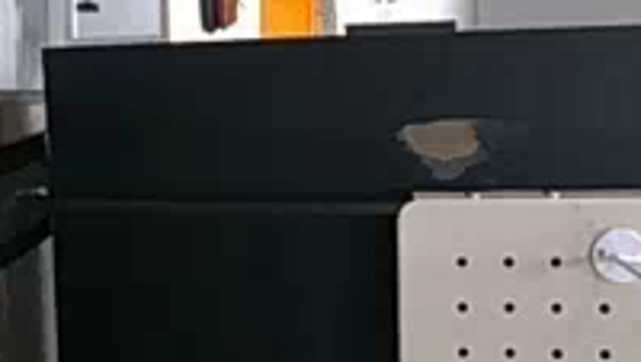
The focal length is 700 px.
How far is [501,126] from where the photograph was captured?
48.5cm

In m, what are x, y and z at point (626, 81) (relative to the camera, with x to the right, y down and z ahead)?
(0.207, -0.068, 0.474)

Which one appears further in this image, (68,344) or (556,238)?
(68,344)

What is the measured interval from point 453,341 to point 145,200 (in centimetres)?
23.8

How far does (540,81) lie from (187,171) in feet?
0.845

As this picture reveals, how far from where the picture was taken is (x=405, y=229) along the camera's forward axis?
1.494ft

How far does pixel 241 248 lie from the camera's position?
0.514 metres

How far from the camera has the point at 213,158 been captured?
0.506 meters

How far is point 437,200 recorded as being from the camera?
1.481ft

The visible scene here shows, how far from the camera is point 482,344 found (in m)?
0.461

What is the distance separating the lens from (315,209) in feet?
1.646

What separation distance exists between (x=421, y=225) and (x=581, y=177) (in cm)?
12.1

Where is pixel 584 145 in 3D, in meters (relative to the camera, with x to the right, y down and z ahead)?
(0.179, -0.025, 0.481)

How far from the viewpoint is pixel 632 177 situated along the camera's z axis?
481 mm

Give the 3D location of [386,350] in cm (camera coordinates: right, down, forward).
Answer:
(4.6, 11.9, 51.1)

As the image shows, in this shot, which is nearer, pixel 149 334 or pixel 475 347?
pixel 475 347

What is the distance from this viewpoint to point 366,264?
1.658ft

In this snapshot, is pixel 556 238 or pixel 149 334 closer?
pixel 556 238

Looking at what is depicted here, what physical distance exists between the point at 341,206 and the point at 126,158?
0.536ft

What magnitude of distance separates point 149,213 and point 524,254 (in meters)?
0.265

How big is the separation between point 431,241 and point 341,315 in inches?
3.88
